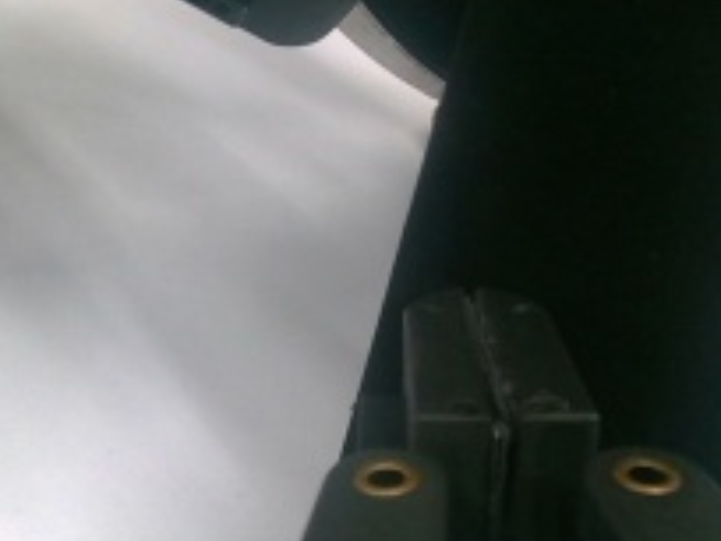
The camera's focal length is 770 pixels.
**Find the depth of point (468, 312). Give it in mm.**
It's 93 millimeters away.

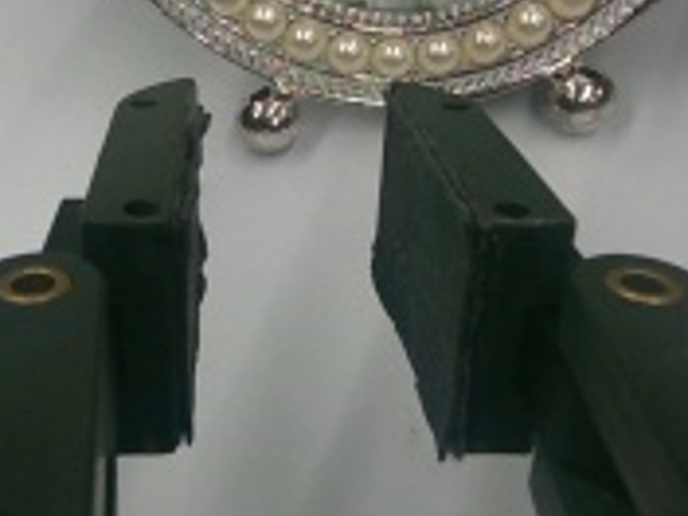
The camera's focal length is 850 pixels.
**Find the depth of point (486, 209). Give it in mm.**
It's 81 millimeters away.

